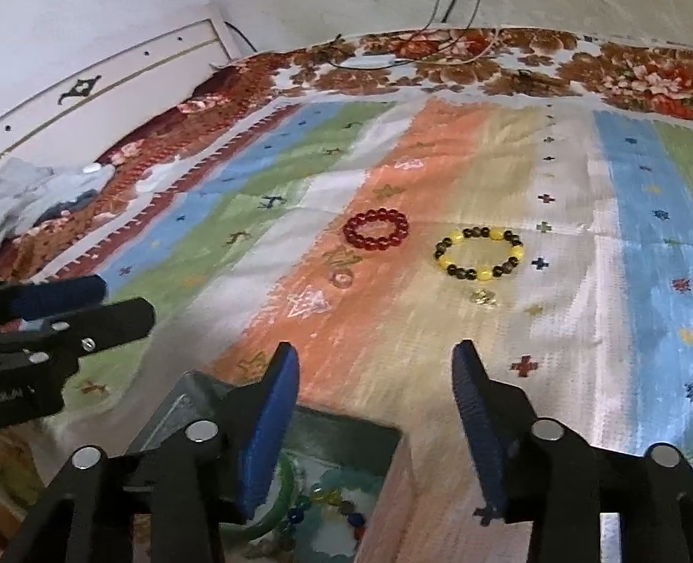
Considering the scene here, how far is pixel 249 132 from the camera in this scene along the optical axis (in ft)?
2.534

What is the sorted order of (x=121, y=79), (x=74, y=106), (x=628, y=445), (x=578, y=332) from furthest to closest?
1. (x=121, y=79)
2. (x=74, y=106)
3. (x=578, y=332)
4. (x=628, y=445)

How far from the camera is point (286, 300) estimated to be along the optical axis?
14.56 inches

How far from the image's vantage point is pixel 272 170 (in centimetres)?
60.0

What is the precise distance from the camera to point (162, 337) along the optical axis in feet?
1.144

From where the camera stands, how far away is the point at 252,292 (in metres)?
0.385

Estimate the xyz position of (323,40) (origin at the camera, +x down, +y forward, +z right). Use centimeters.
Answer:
(-75.3, 112.5, -8.5)

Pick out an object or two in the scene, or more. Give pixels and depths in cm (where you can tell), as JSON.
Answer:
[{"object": "yellow-and-black bead bracelet", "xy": [480, 254]}, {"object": "open box", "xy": [363, 435], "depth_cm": 19.4}, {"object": "red bead bracelet", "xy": [376, 227]}]

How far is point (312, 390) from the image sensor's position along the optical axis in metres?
0.293

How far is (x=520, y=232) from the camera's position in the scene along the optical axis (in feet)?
1.241

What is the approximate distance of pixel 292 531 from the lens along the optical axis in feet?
0.671

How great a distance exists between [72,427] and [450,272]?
0.366 meters

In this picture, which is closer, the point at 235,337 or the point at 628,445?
the point at 628,445

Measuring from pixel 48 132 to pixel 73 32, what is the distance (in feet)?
0.959

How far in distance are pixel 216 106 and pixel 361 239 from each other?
75.7 centimetres

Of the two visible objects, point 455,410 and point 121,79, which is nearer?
point 455,410

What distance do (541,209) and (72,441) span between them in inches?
19.72

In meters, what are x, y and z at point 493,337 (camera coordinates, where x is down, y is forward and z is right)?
(0.044, 0.295, 0.111)
